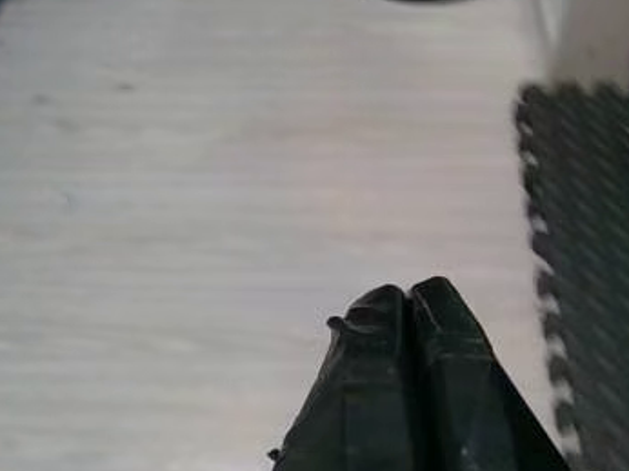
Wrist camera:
Estimate how far from the lens the spot at pixel (549, 35) is. Give it in inches. Number only.
=> 42.1
If you measured straight from the spot at pixel (11, 291) to the spot at pixel (166, 435) with a ruler, what would you get? Give it in inches. Number only.
=> 11.4
how much further back is the spot at pixel (166, 435) compared to the spot at pixel (355, 459)
Give it in inches. Number only.
=> 30.6
